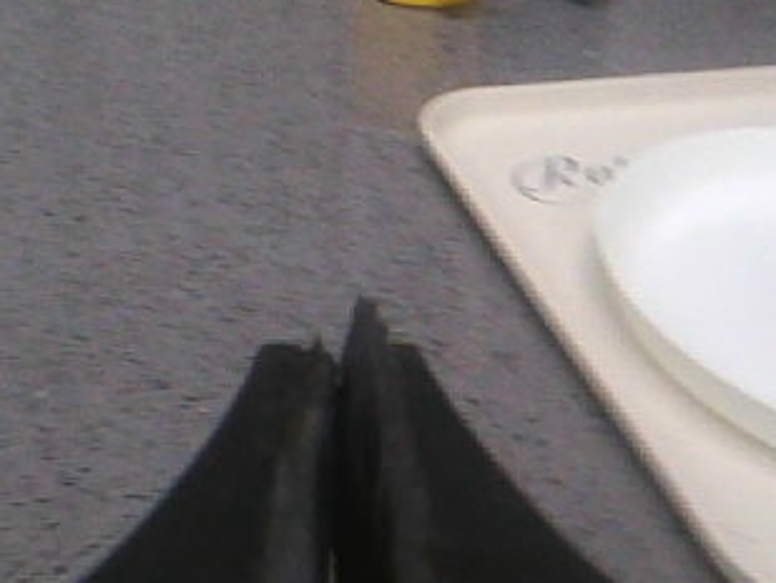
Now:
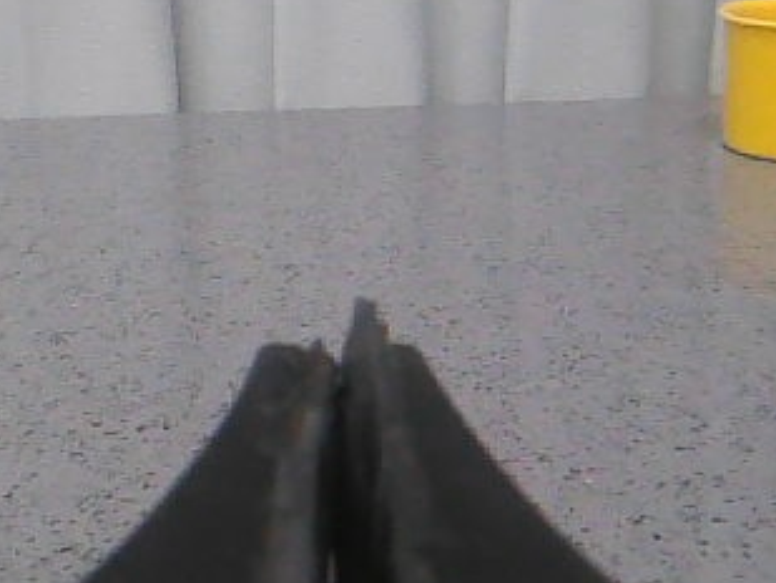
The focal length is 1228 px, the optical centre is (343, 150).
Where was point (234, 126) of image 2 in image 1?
out of view
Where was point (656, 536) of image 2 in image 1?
hidden
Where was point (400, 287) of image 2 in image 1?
[20, 180]
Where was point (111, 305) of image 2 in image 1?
out of view
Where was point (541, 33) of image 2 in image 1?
out of view
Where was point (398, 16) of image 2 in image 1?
out of view
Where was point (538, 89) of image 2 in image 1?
out of view
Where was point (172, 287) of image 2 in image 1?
out of view
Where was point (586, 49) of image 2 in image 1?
out of view
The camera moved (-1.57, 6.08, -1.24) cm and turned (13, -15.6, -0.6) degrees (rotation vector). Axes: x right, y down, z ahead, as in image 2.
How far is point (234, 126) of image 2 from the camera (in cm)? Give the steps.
Same point in image 1: out of view, so can't triangulate
Depth by eye ≈ 69.3 cm
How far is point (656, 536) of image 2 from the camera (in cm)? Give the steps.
Same point in image 1: hidden, so can't triangulate
Depth by eye ≈ 29.9 cm
